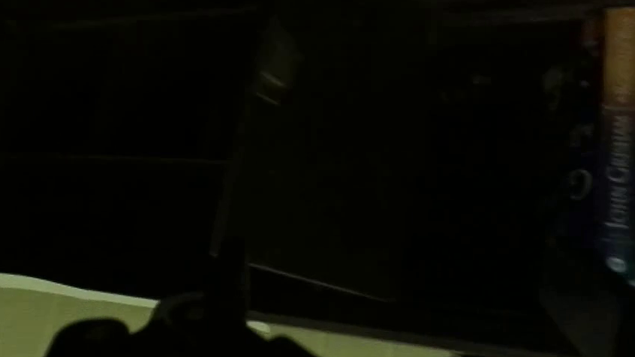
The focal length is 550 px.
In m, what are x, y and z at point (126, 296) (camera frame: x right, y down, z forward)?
(-0.149, 0.092, 0.423)

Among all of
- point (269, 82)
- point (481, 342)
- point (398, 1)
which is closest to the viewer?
point (269, 82)

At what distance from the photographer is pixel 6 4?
1.620ft

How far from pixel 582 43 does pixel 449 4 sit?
0.098m

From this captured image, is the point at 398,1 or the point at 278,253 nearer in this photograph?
the point at 278,253

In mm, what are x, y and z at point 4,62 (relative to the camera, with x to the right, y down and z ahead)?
(-317, -117, 547)

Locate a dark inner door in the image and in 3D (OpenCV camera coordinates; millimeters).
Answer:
(331, 166), at (8, -7, 329)

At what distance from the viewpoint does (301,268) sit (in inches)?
11.90

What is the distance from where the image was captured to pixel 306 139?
311 mm

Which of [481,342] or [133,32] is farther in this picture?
[133,32]

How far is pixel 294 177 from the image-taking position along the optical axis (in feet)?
0.992

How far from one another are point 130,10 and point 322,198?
11.03 inches

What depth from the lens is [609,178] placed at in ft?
1.171

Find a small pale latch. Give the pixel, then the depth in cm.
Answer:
[278,66], 29.2 cm

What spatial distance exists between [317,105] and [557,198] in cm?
18.6

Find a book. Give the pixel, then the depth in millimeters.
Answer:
[624,145], 360 millimeters

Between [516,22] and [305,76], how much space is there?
0.621 ft

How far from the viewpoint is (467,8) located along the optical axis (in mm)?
407

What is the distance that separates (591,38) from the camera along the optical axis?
39.6 centimetres

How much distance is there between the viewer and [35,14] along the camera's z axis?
50.5 cm
